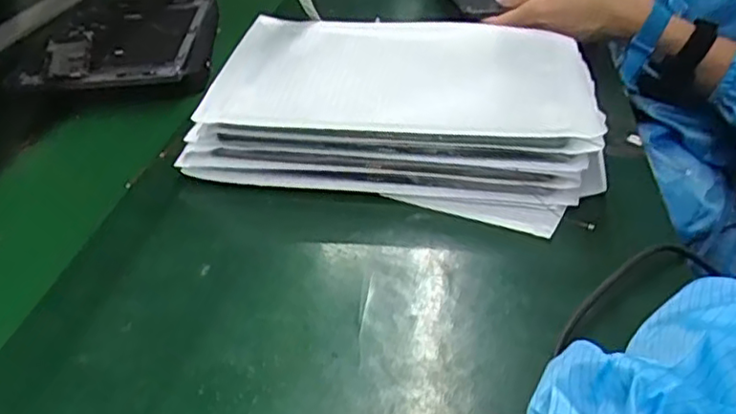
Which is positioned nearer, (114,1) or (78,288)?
(78,288)

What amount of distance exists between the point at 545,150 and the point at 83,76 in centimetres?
42.9

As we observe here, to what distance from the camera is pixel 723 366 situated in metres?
0.25

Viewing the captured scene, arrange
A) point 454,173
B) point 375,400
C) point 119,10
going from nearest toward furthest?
point 375,400 → point 454,173 → point 119,10

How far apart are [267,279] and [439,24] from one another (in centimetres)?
28.3

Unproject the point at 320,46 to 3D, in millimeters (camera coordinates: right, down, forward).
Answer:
(-41, -141, 575)

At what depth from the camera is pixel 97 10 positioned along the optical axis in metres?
0.78

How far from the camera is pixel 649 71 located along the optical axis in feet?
2.06

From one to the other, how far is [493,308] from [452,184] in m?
0.11

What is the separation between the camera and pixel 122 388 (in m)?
0.34

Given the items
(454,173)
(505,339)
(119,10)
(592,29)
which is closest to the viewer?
(505,339)

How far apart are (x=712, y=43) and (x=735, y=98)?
0.07 metres

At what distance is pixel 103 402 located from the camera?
334mm

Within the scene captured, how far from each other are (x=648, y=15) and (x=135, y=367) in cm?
52.3

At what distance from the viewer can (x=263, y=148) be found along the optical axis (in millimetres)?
471

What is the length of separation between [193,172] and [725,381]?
366mm

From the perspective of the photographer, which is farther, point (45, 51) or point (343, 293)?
point (45, 51)

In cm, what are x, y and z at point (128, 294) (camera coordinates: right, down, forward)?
(-14.5, 5.3, 39.7)

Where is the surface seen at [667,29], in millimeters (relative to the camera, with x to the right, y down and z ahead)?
(275, -163, 602)

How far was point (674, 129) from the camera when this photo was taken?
0.67 m

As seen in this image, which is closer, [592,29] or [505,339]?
[505,339]

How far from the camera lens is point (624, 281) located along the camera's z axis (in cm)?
38.7

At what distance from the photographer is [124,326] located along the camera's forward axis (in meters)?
0.37
